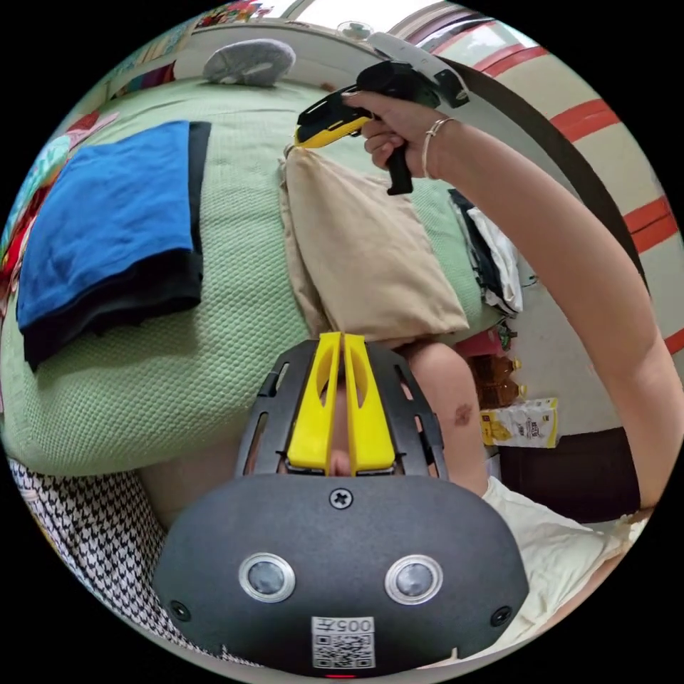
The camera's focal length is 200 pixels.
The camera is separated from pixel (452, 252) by 17.4 inches.
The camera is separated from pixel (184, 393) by 6.8 inches.
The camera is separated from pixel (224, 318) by 8.1 inches.
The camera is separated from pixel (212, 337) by 7.8 inches.
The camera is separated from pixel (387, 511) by 1.7 inches.
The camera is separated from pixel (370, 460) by 2.5 inches.
